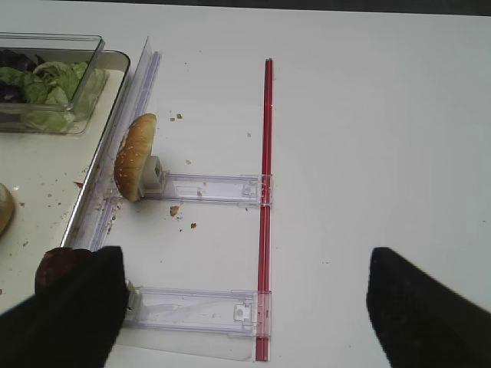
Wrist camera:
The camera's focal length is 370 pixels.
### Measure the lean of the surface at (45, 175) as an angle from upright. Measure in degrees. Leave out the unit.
89

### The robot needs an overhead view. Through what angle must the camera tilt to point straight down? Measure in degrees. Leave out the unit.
35

